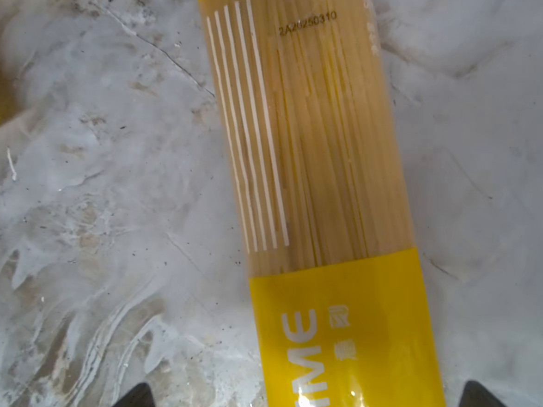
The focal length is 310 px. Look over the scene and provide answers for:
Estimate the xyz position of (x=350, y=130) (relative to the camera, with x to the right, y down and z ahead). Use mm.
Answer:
(35, -29, 134)

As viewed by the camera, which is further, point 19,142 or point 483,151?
point 19,142

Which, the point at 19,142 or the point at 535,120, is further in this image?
the point at 19,142

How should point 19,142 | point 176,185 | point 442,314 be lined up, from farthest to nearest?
point 19,142
point 176,185
point 442,314

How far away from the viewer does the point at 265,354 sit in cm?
13.6

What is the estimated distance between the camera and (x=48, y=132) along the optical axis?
0.20 m

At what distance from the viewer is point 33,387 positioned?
0.19 metres

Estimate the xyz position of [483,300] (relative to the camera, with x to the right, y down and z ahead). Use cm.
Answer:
(10.3, 4.4, 13.7)

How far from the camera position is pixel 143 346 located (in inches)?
6.98

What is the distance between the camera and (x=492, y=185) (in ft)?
0.46

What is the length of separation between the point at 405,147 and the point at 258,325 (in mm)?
108

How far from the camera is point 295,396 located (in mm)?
127

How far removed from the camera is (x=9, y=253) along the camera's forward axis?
0.661 feet

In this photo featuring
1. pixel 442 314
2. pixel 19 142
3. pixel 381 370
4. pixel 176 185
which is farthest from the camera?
pixel 19 142

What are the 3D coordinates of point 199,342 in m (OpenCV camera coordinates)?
(-0.037, 0.070, 0.170)

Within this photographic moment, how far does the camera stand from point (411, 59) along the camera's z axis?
154 mm

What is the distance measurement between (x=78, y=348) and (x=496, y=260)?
228mm

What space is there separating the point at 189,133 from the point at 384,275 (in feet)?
0.41

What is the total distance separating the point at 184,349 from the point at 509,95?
0.21 metres

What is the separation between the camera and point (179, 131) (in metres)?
0.18

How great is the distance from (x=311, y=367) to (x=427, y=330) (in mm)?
52

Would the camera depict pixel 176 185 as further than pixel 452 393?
Yes

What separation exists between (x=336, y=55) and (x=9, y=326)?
230mm
